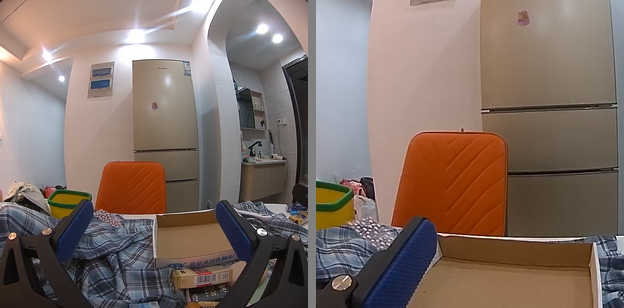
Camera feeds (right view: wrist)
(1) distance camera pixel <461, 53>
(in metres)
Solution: 1.670 m
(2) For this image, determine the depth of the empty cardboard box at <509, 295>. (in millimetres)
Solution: 349 mm
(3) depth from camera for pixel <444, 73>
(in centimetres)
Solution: 171.8 cm
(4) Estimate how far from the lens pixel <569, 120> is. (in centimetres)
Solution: 106.1 cm
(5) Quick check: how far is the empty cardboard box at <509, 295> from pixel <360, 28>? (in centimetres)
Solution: 374.8 cm
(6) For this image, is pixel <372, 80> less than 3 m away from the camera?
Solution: Yes
